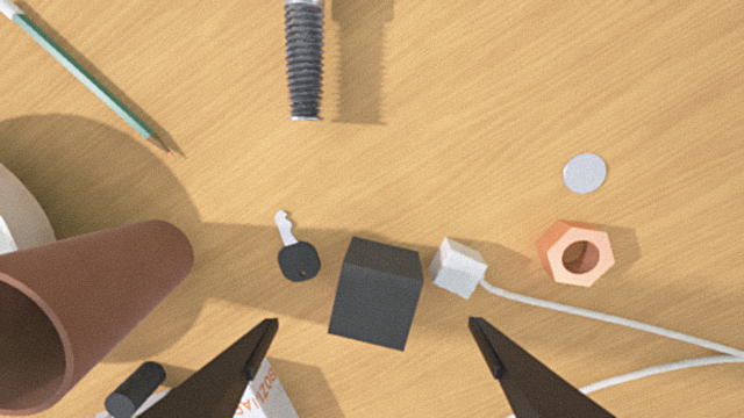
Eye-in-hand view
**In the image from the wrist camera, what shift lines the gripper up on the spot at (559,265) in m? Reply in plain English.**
The gripper is lined up with the spot at (559,265) once it moves 0.103 meters right and 0.019 meters up.

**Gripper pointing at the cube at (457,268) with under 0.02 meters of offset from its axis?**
Nope

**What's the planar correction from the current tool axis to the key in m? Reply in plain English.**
The end effector points straight at the key after shifting 0.048 meters left and 0.017 meters up.

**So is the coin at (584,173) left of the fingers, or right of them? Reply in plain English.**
To reach the coin at (584,173), the hand has to go right.

